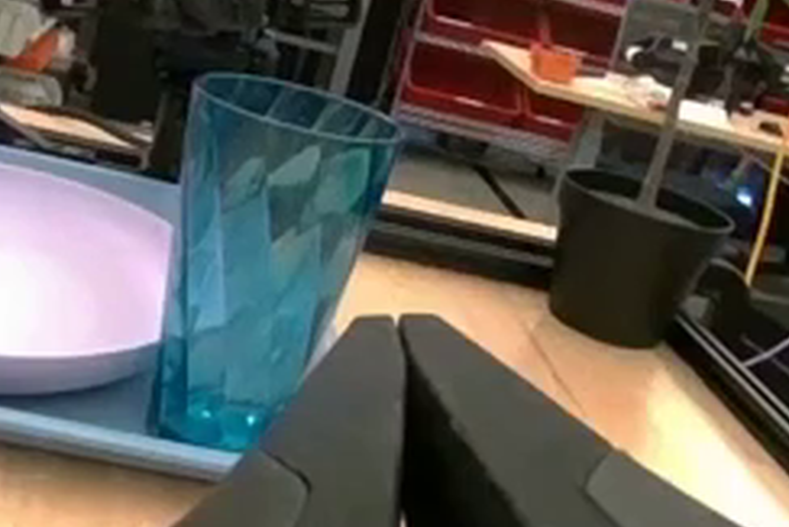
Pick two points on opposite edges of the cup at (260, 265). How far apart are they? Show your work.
Real size ~ 7.1 cm
Opposite edges: (175, 251), (347, 280)
Size in the image = sqrt((347 - 175)**2 + (280 - 251)**2) = 174 px
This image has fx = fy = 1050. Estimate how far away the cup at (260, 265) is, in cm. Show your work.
Depth = focal length * real size / size in the image = 1050 * 7.1 / 174 = 42.8 cm
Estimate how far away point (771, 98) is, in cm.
274.4
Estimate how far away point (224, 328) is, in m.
0.424
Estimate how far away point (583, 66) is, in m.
2.876
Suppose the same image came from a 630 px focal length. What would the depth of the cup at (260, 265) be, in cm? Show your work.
Depth = focal length * real size / size in the image = 630 * 7.1 / 174 = 25.7 cm
